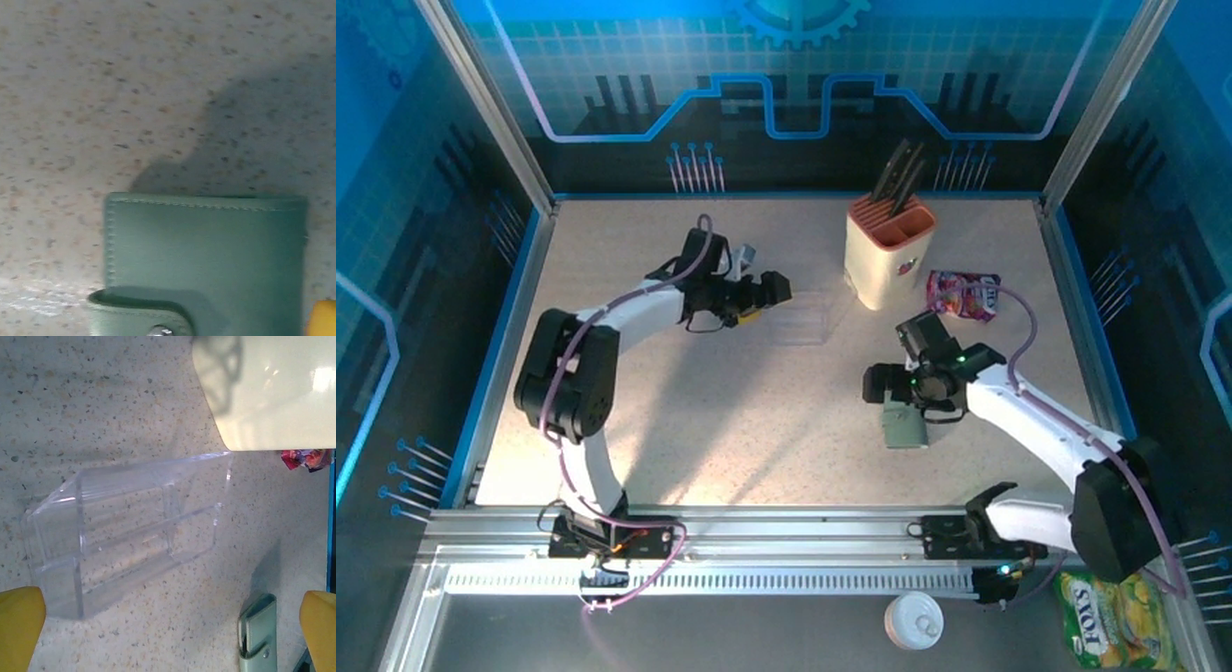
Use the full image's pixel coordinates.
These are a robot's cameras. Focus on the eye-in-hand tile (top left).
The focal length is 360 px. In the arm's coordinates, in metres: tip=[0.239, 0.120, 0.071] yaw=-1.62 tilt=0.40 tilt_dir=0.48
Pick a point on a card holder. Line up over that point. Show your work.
Card holder: at (209, 284)
Going straight down, the gripper lands at: (151, 266)
Offset right in the image ≈ 0.021 m
Offset up in the image ≈ -0.005 m
Image right, in the arm's axes = (cos(yaw), sin(yaw)) = (cos(-1.62), sin(-1.62)) = (-0.049, -0.999)
Image up, in the arm's axes = (-sin(yaw), cos(yaw)) = (0.999, -0.049)
Move = offset right * image right + offset up * image up = 0.021 * (-0.049, -0.999) + (-0.005) * (0.999, -0.049) = (-0.006, -0.021) m
New position = tip + move = (0.239, 0.120) + (-0.006, -0.021) = (0.233, 0.099) m
Length of the move = sqrt((-0.006)^2 + (-0.021)^2) = 0.022 m
Lined up before moving (within 0.02 m)? 0.022 >= 0.02, so no
